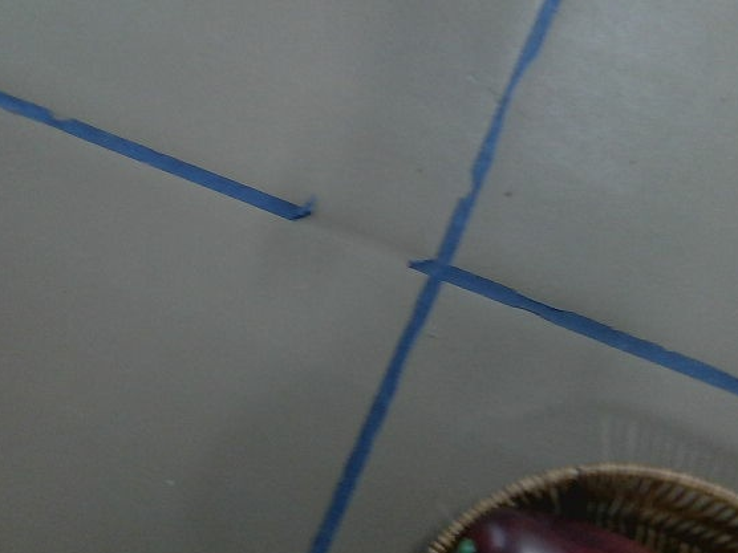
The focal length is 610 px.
distance camera to pixel x=436, y=470: 34.8 centimeters
pixel x=401, y=284 range from camera: 36.2 centimeters
pixel x=552, y=268 distance from lens: 35.7 centimeters
pixel x=436, y=470–pixel x=552, y=268 distance: 13.3 centimeters
pixel x=297, y=418 z distance from camera: 35.6 centimeters
distance camera to pixel x=586, y=53: 37.2 centimeters
